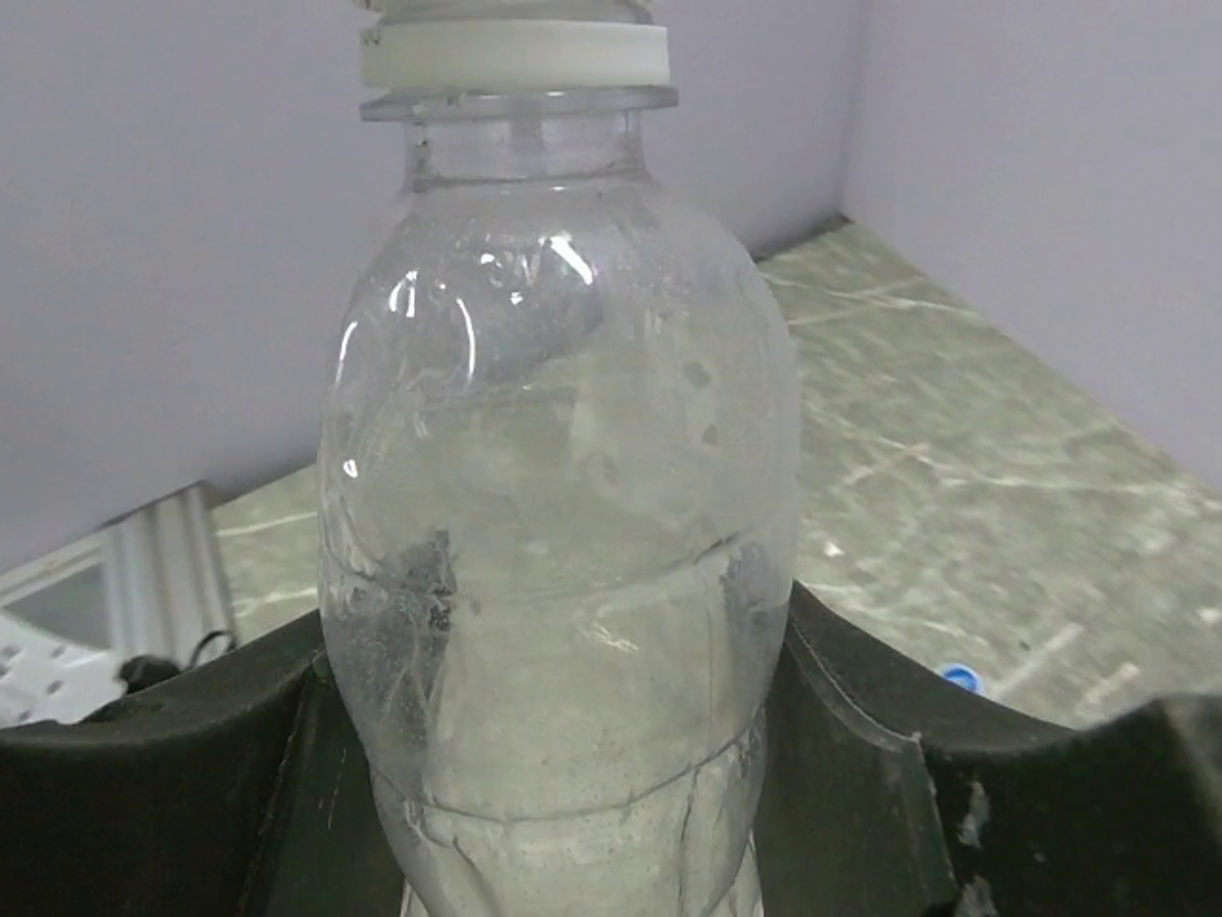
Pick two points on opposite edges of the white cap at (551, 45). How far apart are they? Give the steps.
Actual span ≈ 3.1 cm
Edge pixels: (363, 45), (667, 45)
Span in pixels = 667 - 363 = 304 px
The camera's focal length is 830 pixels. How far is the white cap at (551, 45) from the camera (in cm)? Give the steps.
Distance from the camera = focal length · actual span / span in pixels = 830 · 3.1 / 304 = 8.5 cm
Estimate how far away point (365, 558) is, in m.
0.087
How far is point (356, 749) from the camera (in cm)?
9.6
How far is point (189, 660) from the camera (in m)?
0.639
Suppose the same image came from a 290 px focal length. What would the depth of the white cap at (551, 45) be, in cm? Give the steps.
Distance from the camera = focal length · actual span / span in pixels = 290 · 3.1 / 304 = 3.0 cm
